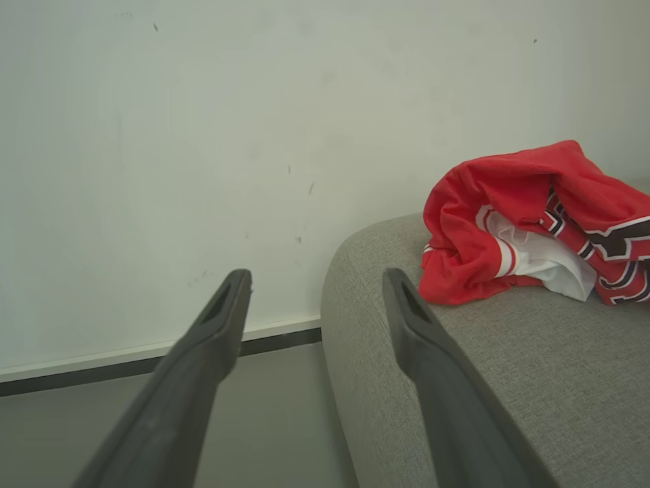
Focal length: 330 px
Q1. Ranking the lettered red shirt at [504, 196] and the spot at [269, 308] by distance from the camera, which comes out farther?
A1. I think the spot at [269, 308].

